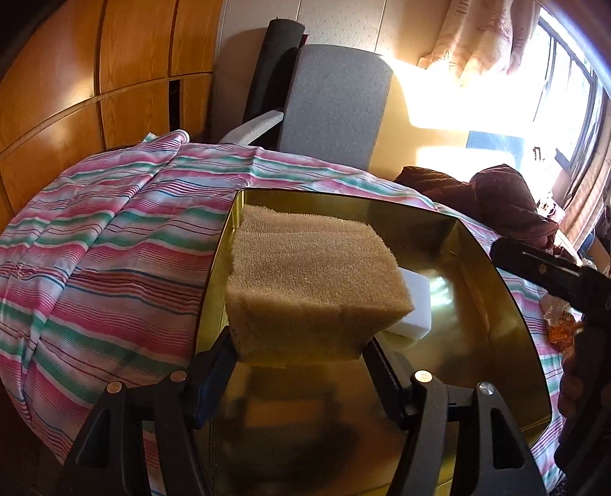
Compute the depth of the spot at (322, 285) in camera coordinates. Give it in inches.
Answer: 3.3 in.
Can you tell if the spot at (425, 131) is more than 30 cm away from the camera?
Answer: yes
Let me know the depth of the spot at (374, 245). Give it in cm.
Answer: I'd say 10.3 cm.
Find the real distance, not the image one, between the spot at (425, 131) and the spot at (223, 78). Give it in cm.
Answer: 101.9 cm
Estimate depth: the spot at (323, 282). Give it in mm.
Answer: 85 mm.
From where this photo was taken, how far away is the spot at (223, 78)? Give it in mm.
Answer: It's 885 mm away.
